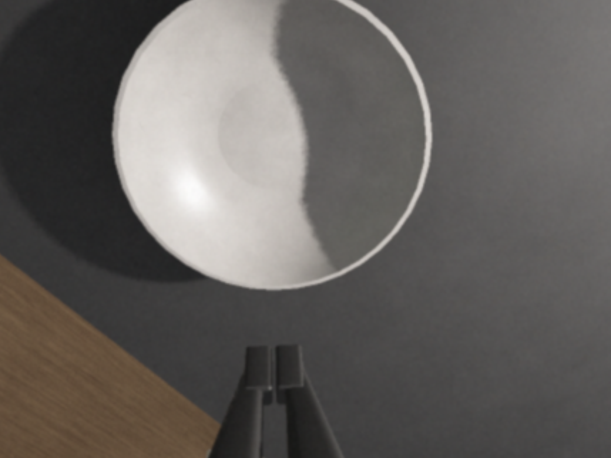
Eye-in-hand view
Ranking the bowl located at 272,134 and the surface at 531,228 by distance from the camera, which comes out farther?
the surface at 531,228
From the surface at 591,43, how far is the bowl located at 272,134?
about 0.214 m
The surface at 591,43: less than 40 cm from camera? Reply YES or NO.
YES
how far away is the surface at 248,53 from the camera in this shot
about 0.286 m
